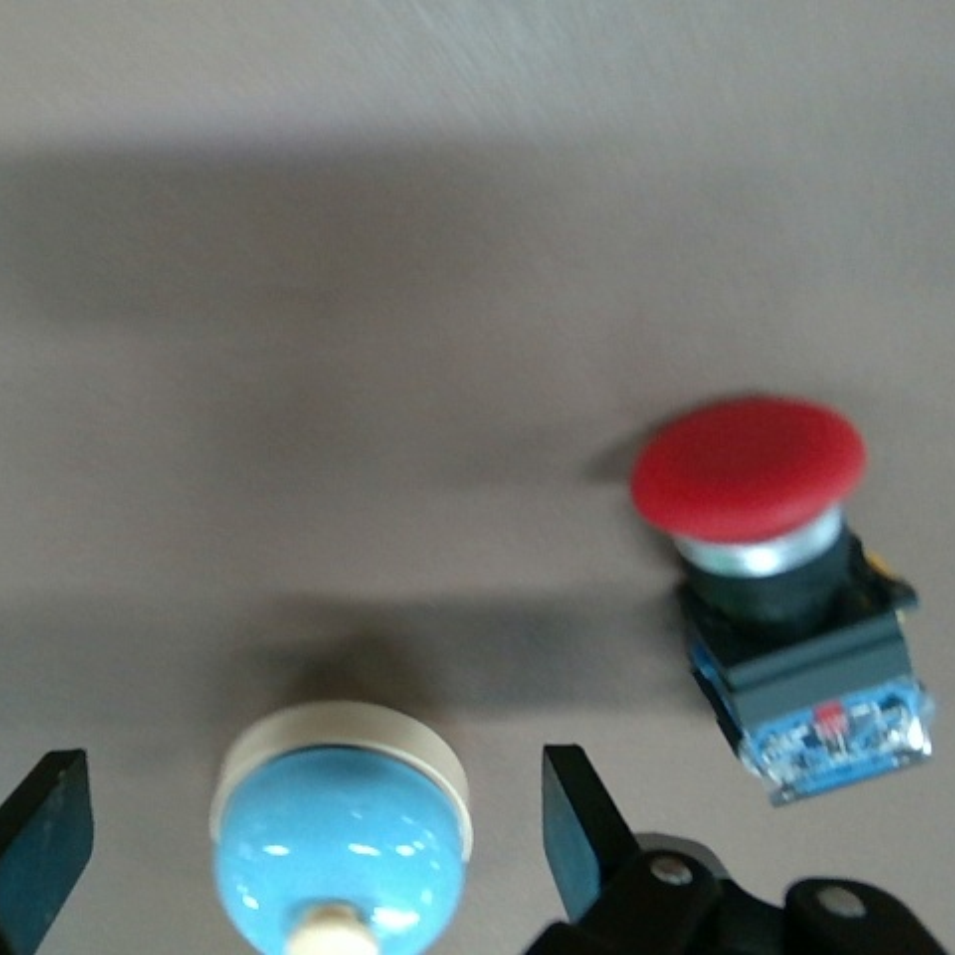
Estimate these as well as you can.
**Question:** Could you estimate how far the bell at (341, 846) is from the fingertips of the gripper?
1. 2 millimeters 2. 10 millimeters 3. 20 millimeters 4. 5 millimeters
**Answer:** 3

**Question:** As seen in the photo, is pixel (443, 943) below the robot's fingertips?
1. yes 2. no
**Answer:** 1

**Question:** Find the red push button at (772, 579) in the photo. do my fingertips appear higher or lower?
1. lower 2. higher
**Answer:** 1

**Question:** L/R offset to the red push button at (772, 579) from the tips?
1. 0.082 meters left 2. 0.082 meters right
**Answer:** 2

